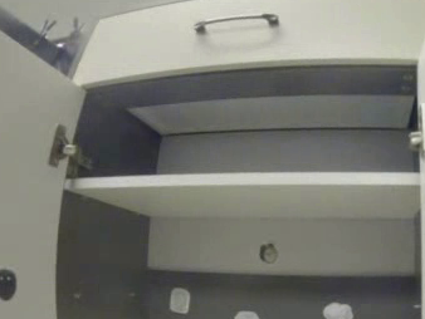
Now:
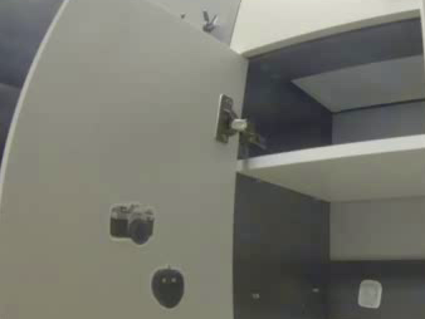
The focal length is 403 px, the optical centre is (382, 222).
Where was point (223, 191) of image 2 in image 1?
[51, 206]
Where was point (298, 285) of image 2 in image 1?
[120, 289]
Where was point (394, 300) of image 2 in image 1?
[200, 307]
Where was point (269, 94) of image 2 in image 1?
[102, 121]
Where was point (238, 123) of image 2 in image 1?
[69, 149]
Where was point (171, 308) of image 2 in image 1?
[6, 301]
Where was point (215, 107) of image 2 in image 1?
[51, 134]
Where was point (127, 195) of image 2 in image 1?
out of view
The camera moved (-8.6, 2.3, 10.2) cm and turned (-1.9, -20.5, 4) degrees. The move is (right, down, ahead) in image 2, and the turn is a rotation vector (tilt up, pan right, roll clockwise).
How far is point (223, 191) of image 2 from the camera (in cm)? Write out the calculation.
Same point in image 1: (51, 206)
Lens distortion: too large to triangulate
Depth ~ 41.2 cm
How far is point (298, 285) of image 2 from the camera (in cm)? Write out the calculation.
Same point in image 1: (120, 289)
Lens distortion: too large to triangulate
Depth ~ 57.8 cm
